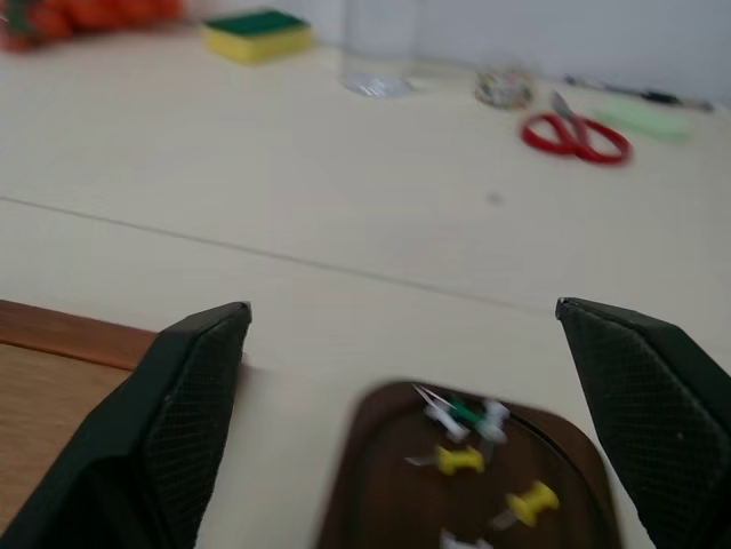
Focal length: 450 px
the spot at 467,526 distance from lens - 15cm
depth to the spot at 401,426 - 18cm
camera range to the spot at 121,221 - 27cm
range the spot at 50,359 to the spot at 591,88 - 58cm
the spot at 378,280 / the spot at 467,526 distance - 13cm
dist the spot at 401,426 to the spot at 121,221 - 21cm
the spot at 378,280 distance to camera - 25cm
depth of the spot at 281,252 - 26cm
